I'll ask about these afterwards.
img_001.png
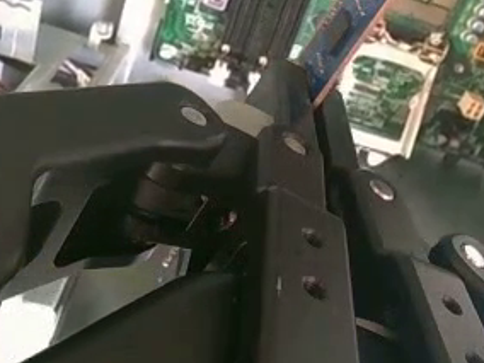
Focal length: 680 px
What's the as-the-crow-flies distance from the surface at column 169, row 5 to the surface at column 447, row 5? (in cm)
about 14.0 cm

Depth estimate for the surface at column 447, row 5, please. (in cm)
about 32.6 cm

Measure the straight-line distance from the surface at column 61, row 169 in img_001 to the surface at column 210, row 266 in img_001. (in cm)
about 3.2 cm

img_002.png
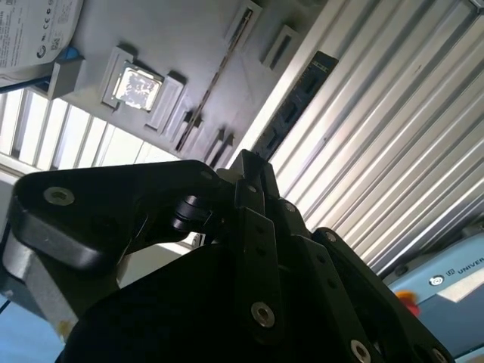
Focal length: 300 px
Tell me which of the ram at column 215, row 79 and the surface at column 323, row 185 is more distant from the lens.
the surface at column 323, row 185

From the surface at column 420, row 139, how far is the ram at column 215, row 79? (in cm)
about 21.6 cm

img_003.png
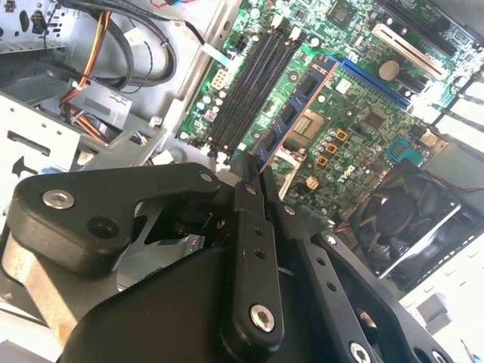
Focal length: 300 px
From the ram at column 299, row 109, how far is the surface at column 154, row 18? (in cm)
about 21.9 cm

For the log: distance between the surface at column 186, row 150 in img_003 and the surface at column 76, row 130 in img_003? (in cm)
about 17.4 cm

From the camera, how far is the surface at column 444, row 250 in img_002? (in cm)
about 33.7 cm

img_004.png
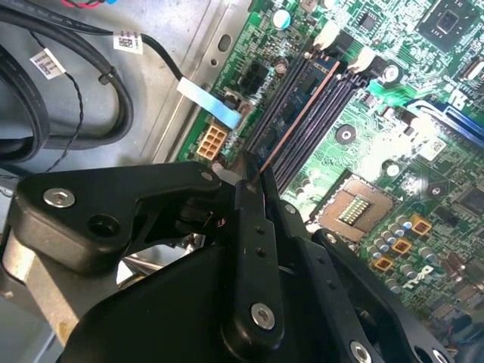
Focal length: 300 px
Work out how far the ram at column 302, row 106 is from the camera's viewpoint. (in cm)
about 16.1 cm

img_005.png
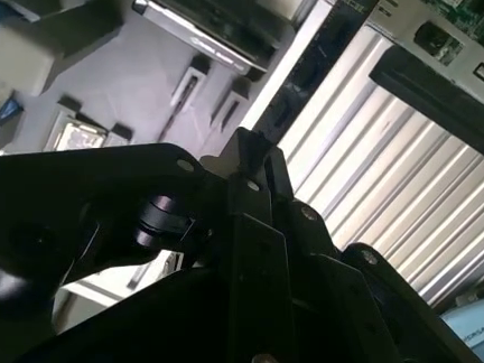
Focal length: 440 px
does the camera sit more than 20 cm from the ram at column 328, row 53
no

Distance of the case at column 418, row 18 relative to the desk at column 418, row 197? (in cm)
about 26.5 cm

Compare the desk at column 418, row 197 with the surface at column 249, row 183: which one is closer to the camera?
the surface at column 249, row 183

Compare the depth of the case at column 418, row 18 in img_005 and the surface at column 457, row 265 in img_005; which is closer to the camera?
the case at column 418, row 18 in img_005

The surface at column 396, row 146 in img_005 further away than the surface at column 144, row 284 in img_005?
no

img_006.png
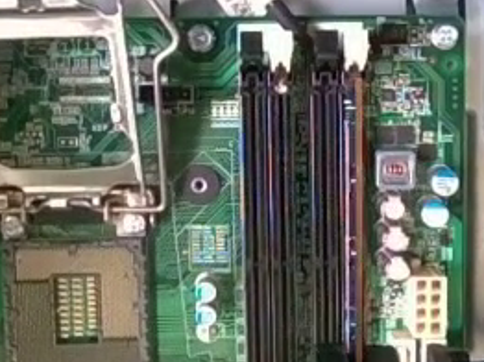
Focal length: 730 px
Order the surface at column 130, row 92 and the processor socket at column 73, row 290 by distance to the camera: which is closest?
the surface at column 130, row 92

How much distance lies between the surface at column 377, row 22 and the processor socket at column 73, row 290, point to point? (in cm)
about 12.0 cm

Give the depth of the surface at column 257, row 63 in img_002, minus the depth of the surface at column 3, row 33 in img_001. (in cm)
-4.4 cm

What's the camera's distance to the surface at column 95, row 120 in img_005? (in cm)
about 36.5 cm

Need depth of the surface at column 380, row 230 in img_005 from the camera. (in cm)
about 42.0 cm

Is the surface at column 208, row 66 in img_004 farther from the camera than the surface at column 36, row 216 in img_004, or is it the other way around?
the surface at column 208, row 66 in img_004

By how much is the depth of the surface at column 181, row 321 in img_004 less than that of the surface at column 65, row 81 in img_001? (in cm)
27.4 cm

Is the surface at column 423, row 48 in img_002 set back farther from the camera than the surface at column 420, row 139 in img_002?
no

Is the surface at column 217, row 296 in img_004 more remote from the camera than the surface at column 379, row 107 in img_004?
no

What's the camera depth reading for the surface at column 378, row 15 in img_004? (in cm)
about 14.6 cm

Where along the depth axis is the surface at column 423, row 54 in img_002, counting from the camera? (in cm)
about 26.6 cm

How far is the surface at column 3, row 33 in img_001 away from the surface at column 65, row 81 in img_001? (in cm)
about 3.9 cm

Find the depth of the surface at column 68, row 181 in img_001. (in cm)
about 9.0 cm

